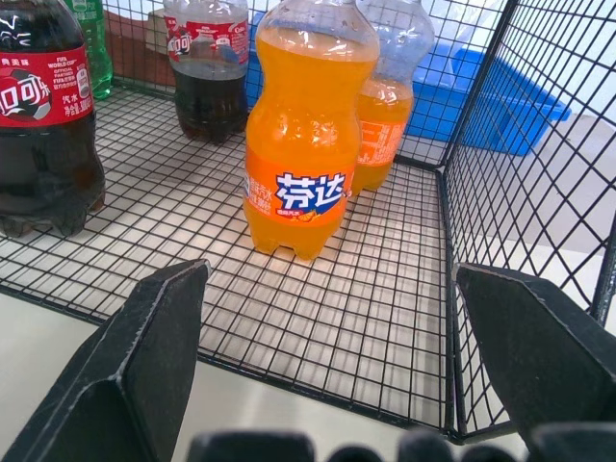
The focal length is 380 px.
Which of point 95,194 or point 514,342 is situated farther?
point 95,194

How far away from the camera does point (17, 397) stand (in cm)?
15.0

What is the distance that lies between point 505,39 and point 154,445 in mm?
365

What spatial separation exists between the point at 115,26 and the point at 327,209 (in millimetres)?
326

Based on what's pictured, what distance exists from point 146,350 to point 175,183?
0.793 ft

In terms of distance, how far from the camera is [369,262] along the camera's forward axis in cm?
25.2

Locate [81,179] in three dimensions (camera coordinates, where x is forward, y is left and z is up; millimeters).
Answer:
(207, 122, 28)

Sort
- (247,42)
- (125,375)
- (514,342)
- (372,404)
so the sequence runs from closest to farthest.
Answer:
1. (125,375)
2. (514,342)
3. (372,404)
4. (247,42)

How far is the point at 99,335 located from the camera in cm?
6.3

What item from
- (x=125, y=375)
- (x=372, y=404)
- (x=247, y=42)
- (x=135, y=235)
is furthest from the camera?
(x=247, y=42)

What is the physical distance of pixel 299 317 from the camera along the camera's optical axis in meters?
0.206

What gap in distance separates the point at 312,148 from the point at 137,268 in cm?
11.9

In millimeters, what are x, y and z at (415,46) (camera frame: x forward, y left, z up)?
(254, -76, 124)

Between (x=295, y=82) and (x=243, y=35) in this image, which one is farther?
(x=243, y=35)

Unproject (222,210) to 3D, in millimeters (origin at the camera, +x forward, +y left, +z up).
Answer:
(270, 57, 14)

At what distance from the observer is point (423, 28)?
9.77 inches

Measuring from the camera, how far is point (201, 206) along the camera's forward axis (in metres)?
0.271

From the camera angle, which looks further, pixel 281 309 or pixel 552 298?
pixel 281 309

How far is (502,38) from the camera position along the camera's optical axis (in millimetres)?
306

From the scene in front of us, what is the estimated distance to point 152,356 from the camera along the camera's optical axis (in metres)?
0.064

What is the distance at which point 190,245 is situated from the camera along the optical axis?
0.235 meters

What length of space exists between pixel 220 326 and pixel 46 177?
119mm

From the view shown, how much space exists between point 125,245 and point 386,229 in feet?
0.587
